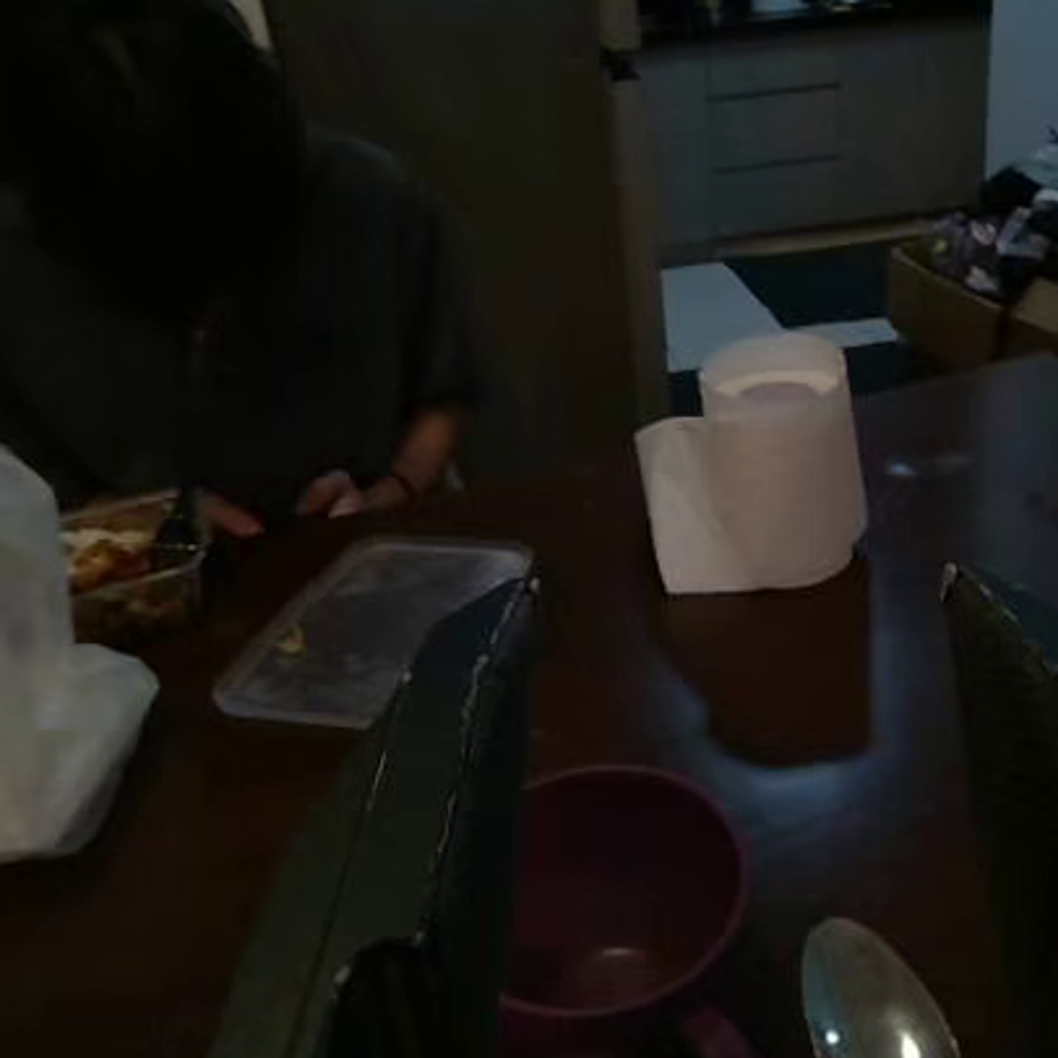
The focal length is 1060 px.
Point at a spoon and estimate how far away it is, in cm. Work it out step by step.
Position in the image: (882, 1035)
Opposite edges: (811, 1033), (932, 999)
Apparent size = √((932 - 811)² + (1033 - 999)²) = 126 px
Actual size ≈ 3.7 cm
Depth = focal length · actual size / apparent size = 1060 · 3.7 / 126 = 31.1 cm
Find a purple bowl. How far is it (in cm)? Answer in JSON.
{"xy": [631, 861], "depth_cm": 34.8}
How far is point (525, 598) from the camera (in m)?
0.104
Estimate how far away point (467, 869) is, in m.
0.075
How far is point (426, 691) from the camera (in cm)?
8.5
